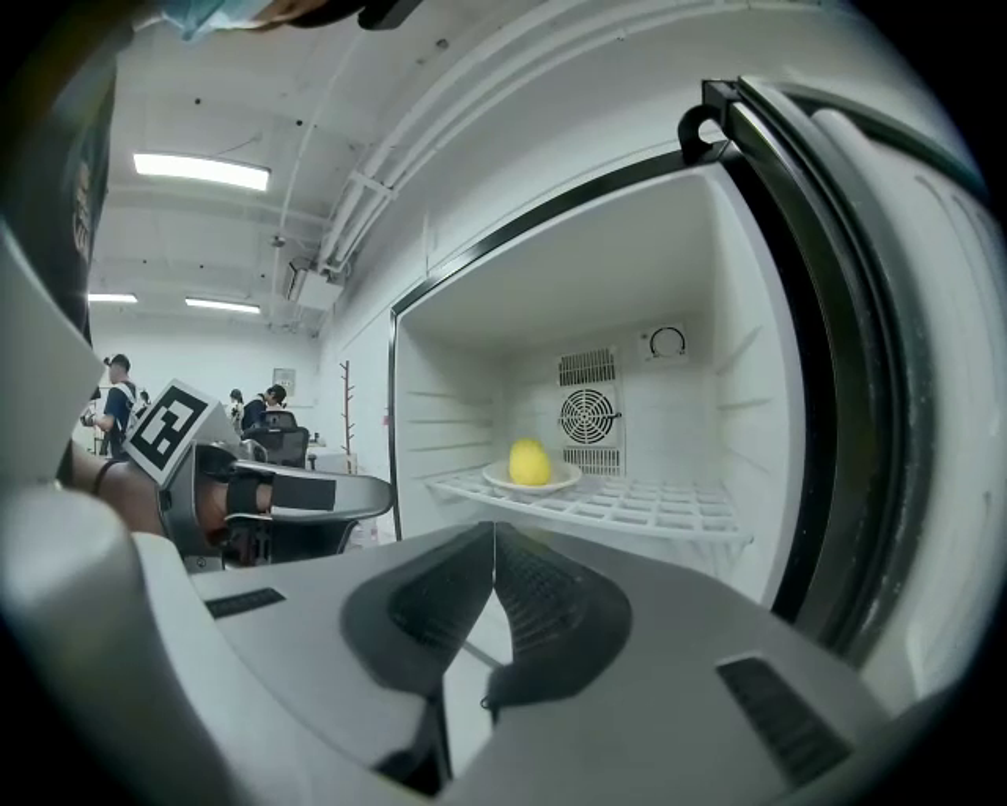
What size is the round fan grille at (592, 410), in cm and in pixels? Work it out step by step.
Physical span ≈ 7.8 cm
Endpoints: (568, 435), (606, 397)
Span in the image = √((606 - 568)² + (435 - 397)²) = 54 px
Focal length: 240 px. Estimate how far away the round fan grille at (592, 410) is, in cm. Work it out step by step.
Depth = focal length × physical span / span in the image = 240 × 7.8 / 54 = 34.7 cm
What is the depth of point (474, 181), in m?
1.17
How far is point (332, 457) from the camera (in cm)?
206.3
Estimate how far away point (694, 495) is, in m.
0.18
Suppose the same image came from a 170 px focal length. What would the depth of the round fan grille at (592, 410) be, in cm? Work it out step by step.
Depth = focal length × physical span / span in the image = 170 × 7.8 / 54 = 24.6 cm
